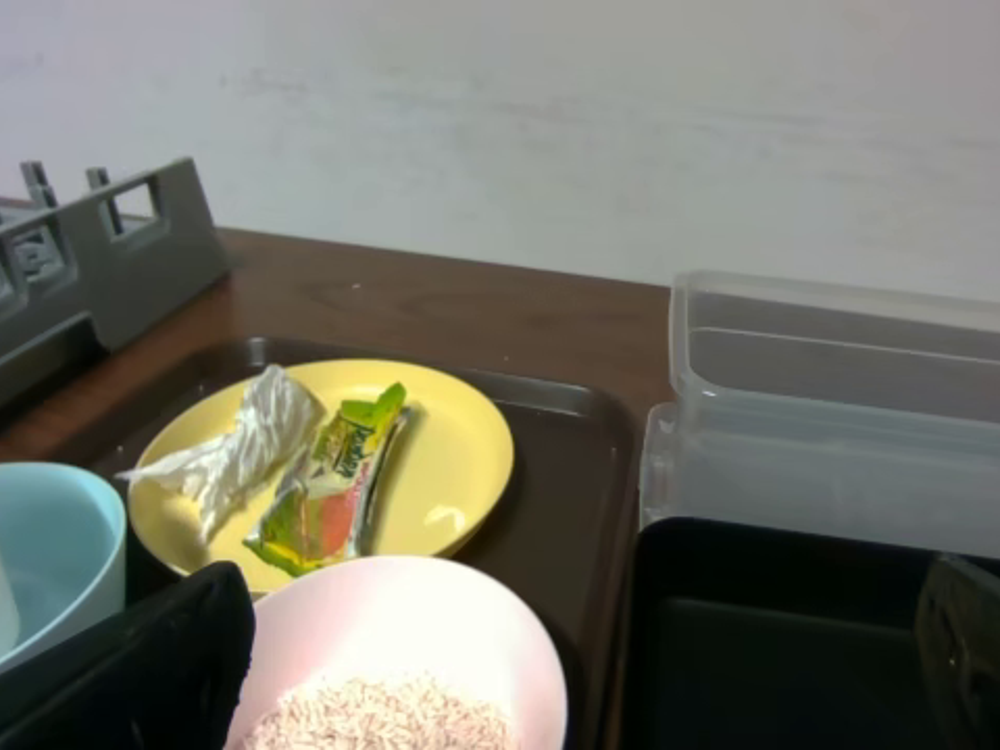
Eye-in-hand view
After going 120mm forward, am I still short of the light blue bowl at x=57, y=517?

Yes

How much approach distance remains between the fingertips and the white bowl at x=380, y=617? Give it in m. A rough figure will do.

0.12m

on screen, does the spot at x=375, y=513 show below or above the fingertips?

Above

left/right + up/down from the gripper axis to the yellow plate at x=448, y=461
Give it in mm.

Left by 69mm / down by 129mm

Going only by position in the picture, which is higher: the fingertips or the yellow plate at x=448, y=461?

The yellow plate at x=448, y=461

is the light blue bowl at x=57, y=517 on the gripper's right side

No

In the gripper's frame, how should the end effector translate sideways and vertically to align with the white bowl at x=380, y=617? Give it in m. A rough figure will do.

Left by 0.07m / down by 0.12m

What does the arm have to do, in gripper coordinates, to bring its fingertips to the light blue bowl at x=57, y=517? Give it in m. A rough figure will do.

Left by 0.22m / down by 0.11m / forward by 0.16m

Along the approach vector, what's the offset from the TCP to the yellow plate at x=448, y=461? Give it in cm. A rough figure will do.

25cm

